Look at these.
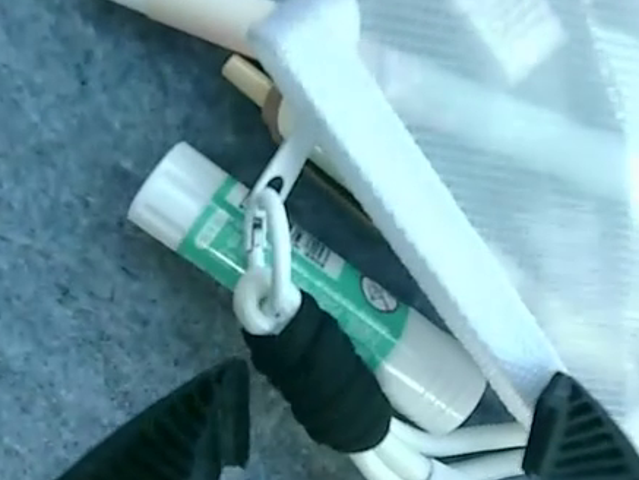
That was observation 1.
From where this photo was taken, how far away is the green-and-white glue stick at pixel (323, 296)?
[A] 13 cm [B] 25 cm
A
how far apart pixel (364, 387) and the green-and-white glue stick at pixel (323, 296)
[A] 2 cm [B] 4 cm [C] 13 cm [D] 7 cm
A
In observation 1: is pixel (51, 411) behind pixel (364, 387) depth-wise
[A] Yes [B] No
A
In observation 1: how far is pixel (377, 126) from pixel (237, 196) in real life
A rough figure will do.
3 cm
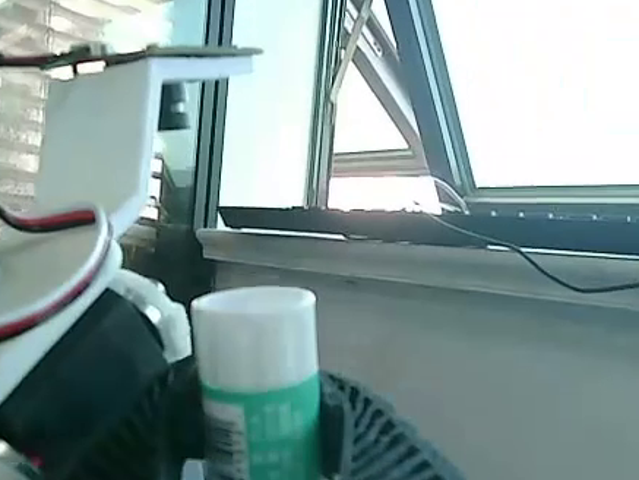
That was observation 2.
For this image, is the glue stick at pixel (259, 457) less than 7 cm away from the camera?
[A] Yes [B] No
B
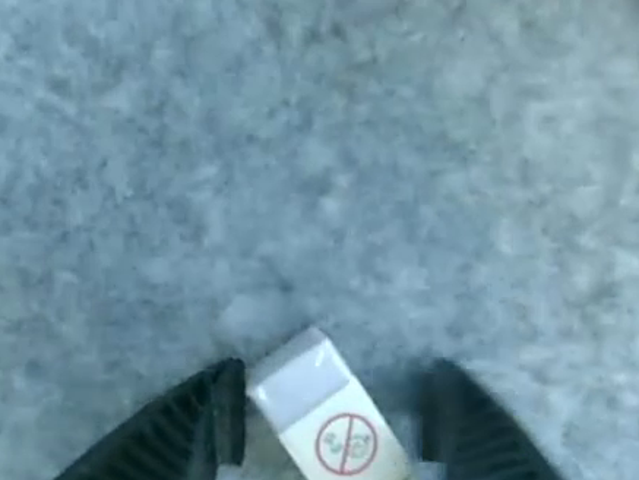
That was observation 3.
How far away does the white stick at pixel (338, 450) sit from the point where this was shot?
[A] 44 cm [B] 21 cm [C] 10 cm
C
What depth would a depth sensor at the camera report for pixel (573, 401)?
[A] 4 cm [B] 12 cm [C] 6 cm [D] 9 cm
B
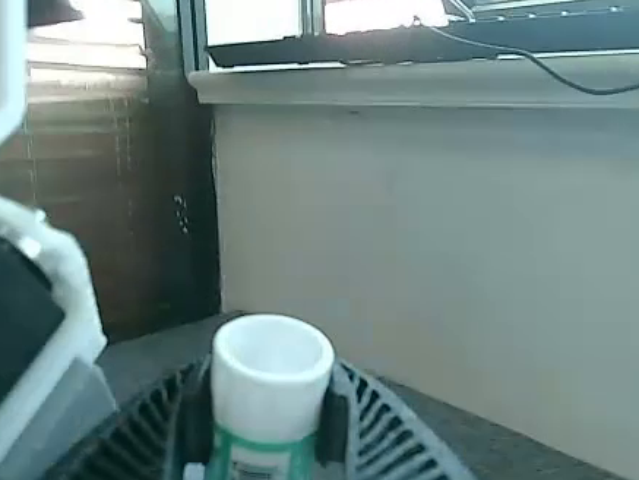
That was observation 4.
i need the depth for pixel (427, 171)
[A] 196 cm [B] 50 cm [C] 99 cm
B
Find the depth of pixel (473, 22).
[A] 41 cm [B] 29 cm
A
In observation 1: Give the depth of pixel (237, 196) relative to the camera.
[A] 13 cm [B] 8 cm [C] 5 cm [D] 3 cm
A
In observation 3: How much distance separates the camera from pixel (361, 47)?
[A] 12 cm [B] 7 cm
A
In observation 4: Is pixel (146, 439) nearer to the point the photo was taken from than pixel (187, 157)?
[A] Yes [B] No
A
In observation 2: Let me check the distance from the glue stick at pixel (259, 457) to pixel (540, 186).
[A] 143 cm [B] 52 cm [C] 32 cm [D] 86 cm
D
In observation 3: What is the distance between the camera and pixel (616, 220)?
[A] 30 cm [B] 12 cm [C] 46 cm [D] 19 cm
B
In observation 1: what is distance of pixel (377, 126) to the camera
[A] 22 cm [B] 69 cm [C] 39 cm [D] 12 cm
D
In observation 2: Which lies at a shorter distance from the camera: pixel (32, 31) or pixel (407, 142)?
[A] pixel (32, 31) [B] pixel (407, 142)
A
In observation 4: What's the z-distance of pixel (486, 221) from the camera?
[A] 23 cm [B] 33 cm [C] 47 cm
C
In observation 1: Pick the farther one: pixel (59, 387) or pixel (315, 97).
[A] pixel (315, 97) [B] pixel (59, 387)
B
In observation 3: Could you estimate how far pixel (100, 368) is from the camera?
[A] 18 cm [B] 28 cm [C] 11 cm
C
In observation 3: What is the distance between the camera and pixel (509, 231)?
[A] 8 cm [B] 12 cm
B
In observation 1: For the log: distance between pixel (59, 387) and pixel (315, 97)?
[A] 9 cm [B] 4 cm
A
